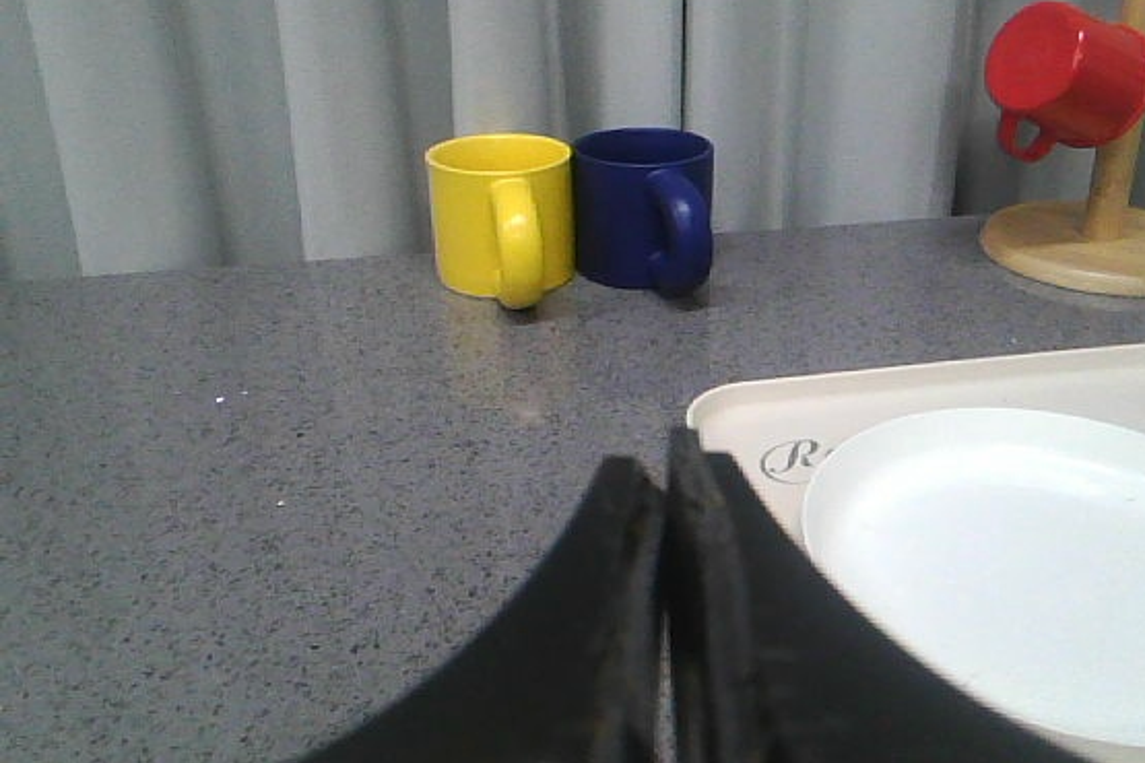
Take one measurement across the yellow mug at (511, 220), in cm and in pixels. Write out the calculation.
Physical size ~ 8.2 cm
Edge pixels: (434, 223), (570, 219)
Size in pixels = sqrt((570 - 434)**2 + (223 - 219)**2) = 136 px
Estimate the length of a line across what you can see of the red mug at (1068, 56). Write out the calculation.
Physical size ~ 8.6 cm
Edge pixels: (1057, 2), (1087, 146)
Size in pixels = sqrt((1087 - 1057)**2 + (146 - 2)**2) = 147 px
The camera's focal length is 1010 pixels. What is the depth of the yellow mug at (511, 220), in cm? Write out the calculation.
Depth = focal length * physical size / size in pixels = 1010 * 8.2 / 136 = 60.9 cm
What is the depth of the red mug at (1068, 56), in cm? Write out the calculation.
Depth = focal length * physical size / size in pixels = 1010 * 8.6 / 147 = 59.1 cm
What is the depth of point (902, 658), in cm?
7.4
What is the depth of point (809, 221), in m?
0.742
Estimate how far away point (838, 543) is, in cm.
39.2
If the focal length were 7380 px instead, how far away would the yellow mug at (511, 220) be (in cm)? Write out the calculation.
Depth = focal length * physical size / size in pixels = 7380 * 8.2 / 136 = 445.0 cm
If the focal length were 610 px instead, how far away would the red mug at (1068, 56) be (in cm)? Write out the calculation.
Depth = focal length * physical size / size in pixels = 610 * 8.6 / 147 = 35.7 cm
